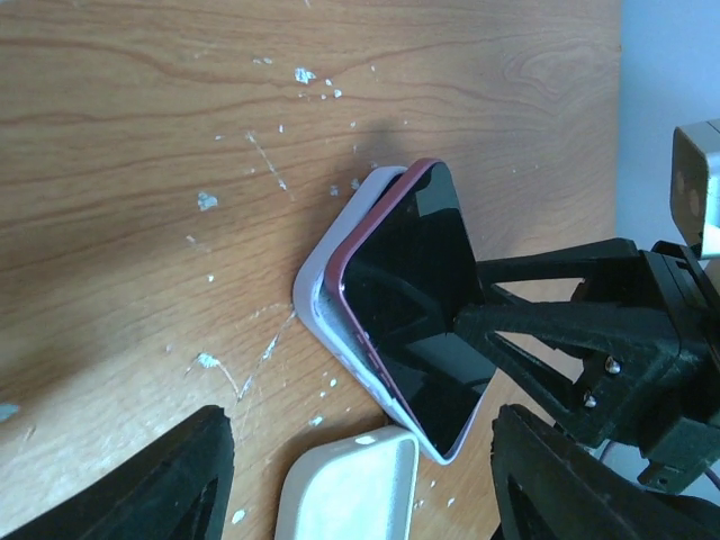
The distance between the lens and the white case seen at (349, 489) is 180 millimeters.
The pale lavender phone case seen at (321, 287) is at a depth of 146 millimeters.
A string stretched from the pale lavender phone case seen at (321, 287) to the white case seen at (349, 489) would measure 91 millimeters.
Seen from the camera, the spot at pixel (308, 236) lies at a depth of 155 millimeters.
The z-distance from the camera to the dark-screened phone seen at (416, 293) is 175 millimeters.
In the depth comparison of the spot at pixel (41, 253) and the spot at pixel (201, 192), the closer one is the spot at pixel (41, 253).
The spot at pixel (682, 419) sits 155 millimeters from the camera.
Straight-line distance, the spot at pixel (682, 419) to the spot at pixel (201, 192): 178 millimeters.
